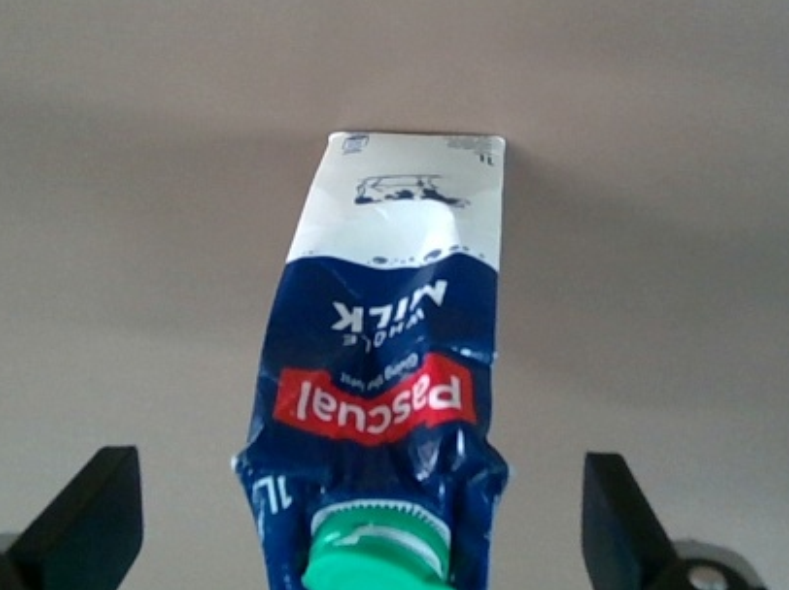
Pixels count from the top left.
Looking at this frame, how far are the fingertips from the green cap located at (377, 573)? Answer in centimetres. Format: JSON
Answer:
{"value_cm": 2.1}
